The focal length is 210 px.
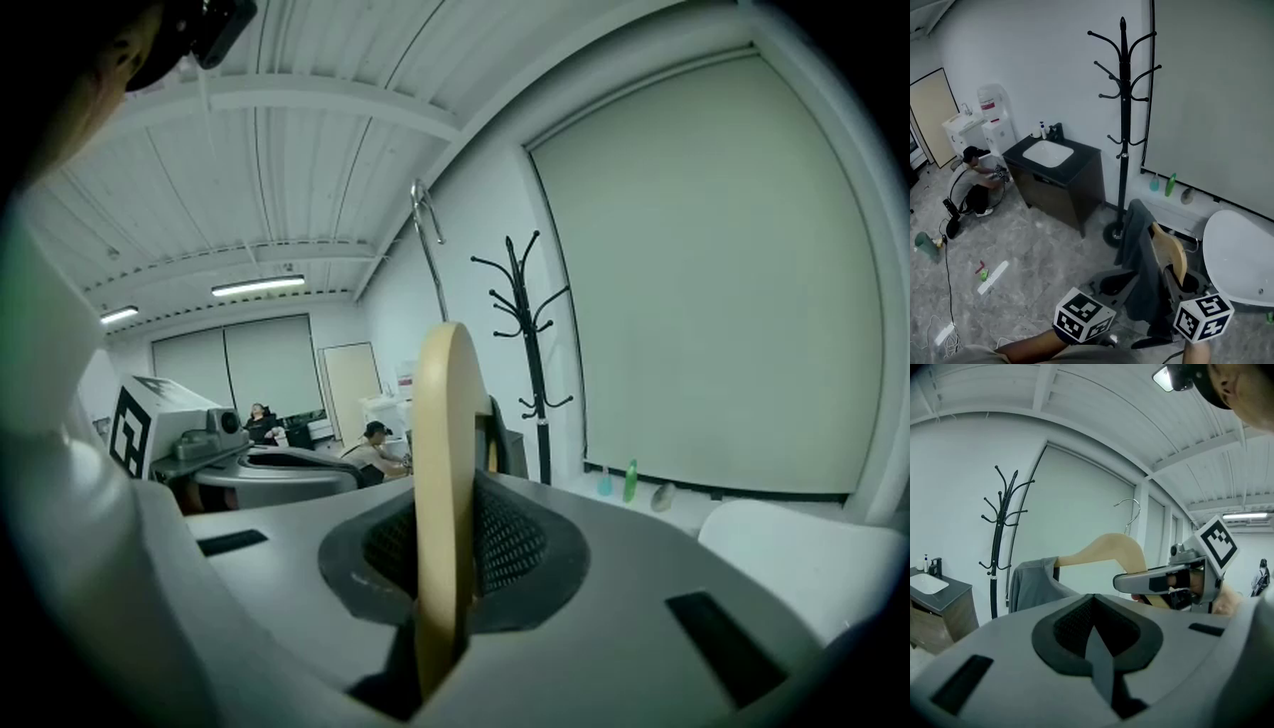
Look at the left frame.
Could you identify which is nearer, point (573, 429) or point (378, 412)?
point (573, 429)

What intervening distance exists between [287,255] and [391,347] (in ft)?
5.877

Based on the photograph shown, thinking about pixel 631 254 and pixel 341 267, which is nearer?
pixel 631 254

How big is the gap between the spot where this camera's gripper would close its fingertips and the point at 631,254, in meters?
1.179

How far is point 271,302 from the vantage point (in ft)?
10.803

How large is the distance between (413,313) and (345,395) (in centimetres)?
232.2

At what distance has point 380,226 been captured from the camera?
2175mm

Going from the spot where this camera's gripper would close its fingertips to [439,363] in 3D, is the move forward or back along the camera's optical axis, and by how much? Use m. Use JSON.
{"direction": "back", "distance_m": 0.024}

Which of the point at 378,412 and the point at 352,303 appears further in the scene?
the point at 352,303

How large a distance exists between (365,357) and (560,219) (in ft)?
12.377

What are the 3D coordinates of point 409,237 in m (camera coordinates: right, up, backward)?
(-0.520, 1.351, -2.084)

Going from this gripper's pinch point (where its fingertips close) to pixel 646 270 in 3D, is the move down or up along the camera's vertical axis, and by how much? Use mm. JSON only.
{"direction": "up", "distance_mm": 461}

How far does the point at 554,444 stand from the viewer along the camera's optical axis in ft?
3.788

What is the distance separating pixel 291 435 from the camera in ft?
10.626

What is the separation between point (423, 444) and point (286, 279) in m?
3.091

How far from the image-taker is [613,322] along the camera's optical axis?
2.986ft

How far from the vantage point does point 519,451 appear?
1293mm

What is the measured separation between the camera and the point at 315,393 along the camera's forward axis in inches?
147.78

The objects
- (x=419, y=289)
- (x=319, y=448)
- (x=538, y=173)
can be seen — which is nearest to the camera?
(x=538, y=173)

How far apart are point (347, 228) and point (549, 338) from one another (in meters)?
2.429

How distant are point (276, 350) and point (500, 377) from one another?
4253mm

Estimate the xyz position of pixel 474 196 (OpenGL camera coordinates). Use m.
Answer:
(0.116, 1.148, -1.270)

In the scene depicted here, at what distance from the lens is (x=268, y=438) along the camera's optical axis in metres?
2.477

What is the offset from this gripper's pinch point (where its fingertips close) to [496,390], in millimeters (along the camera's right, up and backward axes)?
(279, -137, -1348)

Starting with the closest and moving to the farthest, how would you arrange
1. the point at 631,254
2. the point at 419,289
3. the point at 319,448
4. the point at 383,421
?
1. the point at 631,254
2. the point at 419,289
3. the point at 383,421
4. the point at 319,448

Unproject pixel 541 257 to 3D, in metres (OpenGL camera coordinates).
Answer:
(0.429, 0.537, -1.000)

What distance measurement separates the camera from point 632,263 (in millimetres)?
776
